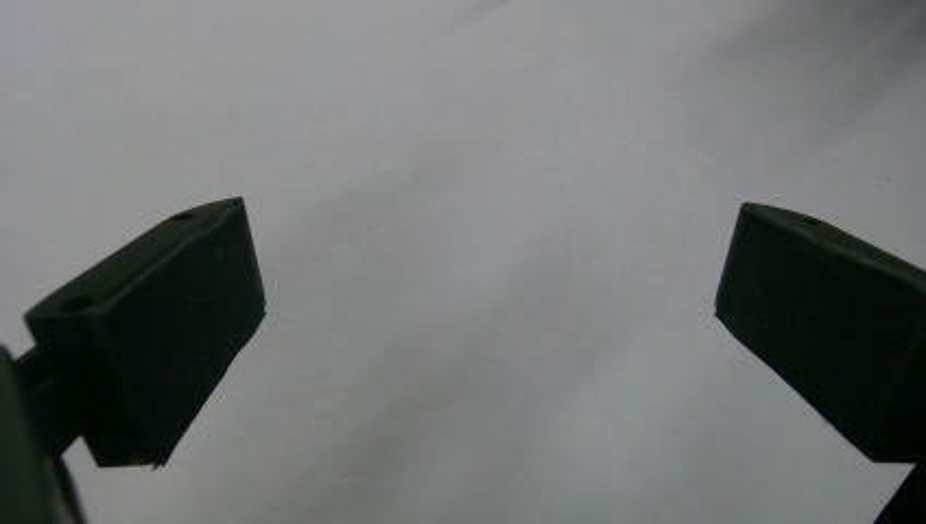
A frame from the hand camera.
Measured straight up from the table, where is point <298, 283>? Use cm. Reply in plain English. Its height is 0.0 centimeters.
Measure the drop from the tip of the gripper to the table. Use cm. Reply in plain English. The drop is 6.7 centimeters.
